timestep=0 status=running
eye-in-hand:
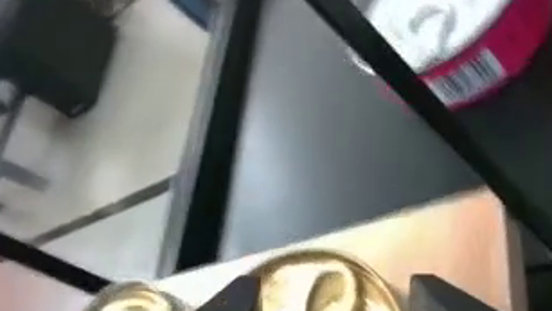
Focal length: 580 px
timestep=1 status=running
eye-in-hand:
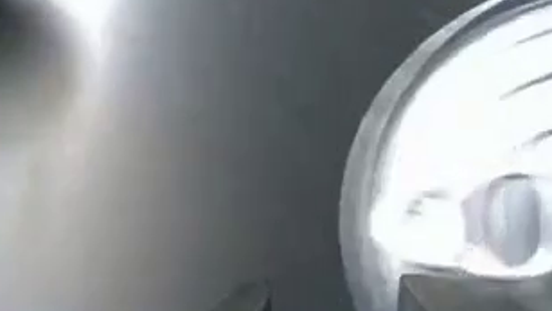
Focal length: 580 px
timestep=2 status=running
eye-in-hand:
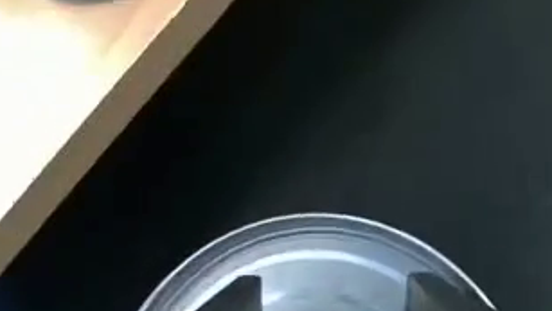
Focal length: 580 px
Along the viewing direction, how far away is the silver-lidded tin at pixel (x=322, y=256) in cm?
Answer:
13.3
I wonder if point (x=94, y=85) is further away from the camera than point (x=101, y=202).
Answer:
no
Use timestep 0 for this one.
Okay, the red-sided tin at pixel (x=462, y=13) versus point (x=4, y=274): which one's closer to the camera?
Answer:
red-sided tin at pixel (x=462, y=13)
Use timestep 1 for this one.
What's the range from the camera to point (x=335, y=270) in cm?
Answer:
15.1
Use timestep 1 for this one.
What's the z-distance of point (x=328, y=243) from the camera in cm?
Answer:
15.3
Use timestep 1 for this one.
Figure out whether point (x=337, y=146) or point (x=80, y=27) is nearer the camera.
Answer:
point (x=337, y=146)
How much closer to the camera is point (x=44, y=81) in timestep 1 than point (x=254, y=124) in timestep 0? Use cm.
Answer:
16.3
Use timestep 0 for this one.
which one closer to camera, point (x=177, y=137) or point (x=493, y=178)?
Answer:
point (x=493, y=178)
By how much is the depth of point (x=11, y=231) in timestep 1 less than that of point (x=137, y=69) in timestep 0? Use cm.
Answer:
296.6
